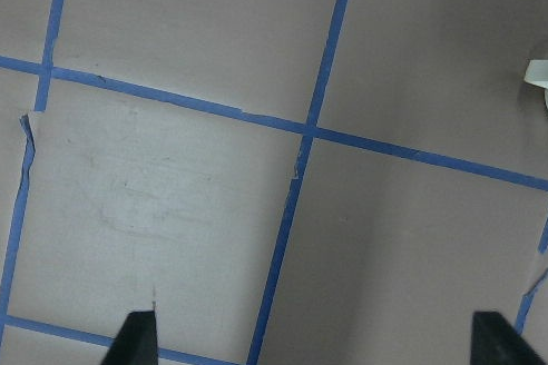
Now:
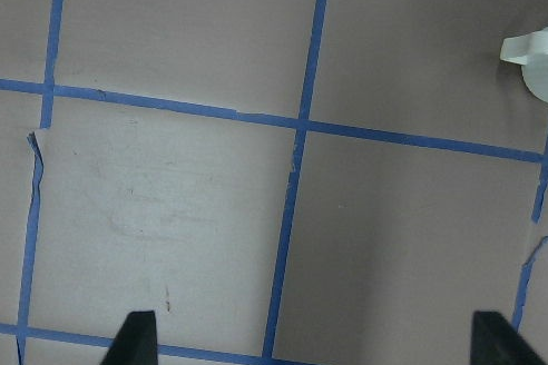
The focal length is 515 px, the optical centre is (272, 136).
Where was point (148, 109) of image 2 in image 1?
[149, 101]
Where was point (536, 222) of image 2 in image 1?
[542, 252]
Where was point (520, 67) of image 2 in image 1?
[544, 91]
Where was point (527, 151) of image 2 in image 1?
[541, 179]
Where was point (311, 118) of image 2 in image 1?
[319, 125]
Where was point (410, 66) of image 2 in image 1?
[428, 79]
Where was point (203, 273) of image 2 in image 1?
[192, 275]
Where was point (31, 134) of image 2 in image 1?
[24, 116]
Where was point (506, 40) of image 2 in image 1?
[532, 62]
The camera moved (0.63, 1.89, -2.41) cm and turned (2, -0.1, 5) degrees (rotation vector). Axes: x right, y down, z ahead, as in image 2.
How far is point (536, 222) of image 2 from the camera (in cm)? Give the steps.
Match in image 1: (542, 252)
Lens distortion: small
Without the rotation = (542, 252) rotated by (-2, 0.1, -5) degrees = (555, 247)
Disparity in y = 247 − 222 = 25 px
Pixels from centre = 247 − 136 = 111 px
Depth = (focal length × move down − pixels from centre × move ahead) / disparity = (515 × 1.89 − 111 × (-2.41)) / 25 = (973.35 − (-267.51)) / 25 = 1240.86 / 25 = 49.6 cm
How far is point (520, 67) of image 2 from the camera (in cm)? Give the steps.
Match in image 1: (544, 91)
Lens distortion: small
Without the rotation = (544, 91) rotated by (-2, 0.1, -5) degrees = (540, 86)
Disparity in x = 540 − 520 = 20 px
Pixels from centre = 540 − 272 = 268 px
Depth = (focal length × move right − pixels from centre × move ahead) / disparity = (515 × 0.63 − 268 × (-2.41)) / 20 = (324.45 − (-645.88)) / 20 = 970.33 / 20 = 48.5 cm
